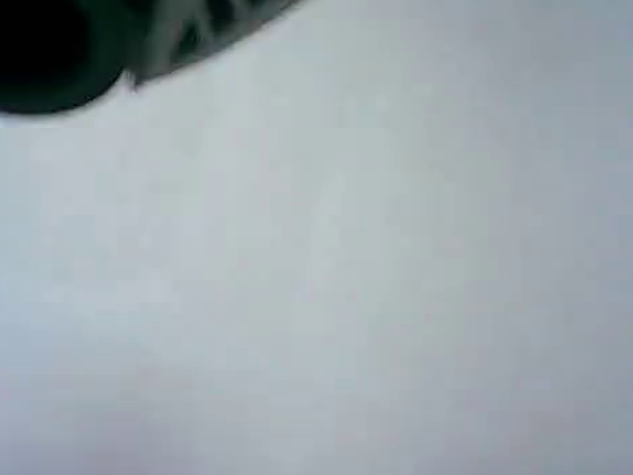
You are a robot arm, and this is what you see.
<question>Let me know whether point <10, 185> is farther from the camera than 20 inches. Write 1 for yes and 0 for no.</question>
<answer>0</answer>
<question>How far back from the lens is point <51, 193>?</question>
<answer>19.2 centimetres</answer>
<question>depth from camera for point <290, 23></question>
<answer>17.4 centimetres</answer>
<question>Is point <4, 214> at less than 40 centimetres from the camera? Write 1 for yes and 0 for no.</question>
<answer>1</answer>
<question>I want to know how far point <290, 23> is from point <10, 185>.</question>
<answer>10.1 centimetres</answer>
